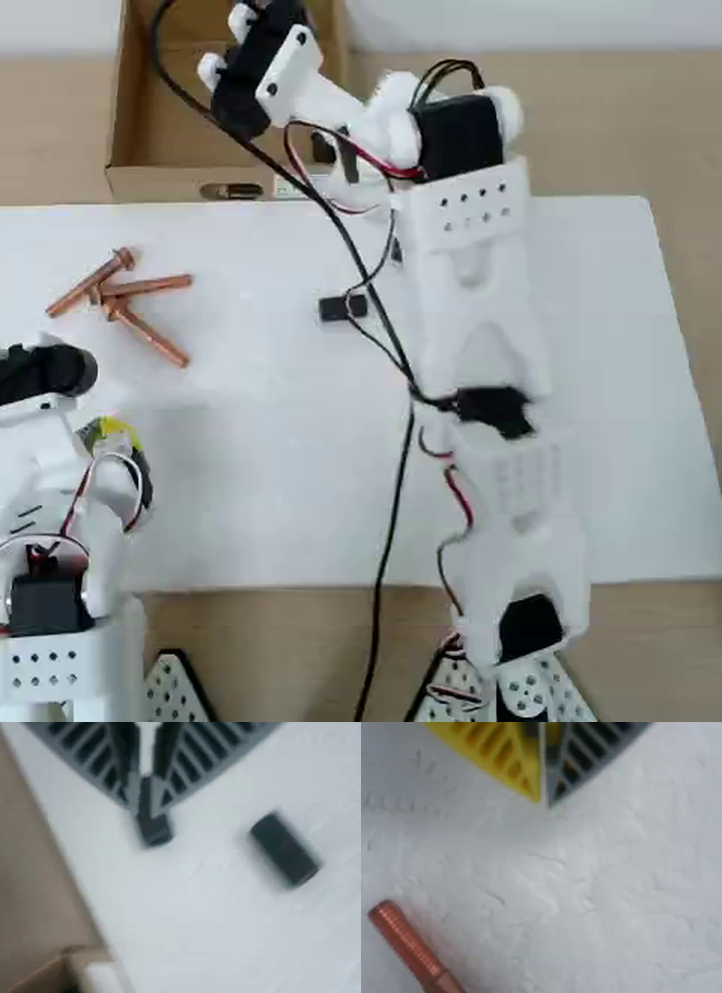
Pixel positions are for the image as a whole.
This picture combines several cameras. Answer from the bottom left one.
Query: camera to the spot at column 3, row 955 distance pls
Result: 0.239 metres
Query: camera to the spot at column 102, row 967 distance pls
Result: 0.267 metres
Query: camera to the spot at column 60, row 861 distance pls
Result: 0.255 metres
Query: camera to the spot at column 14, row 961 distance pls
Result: 0.242 metres
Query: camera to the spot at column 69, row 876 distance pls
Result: 0.257 metres
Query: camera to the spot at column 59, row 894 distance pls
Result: 0.254 metres
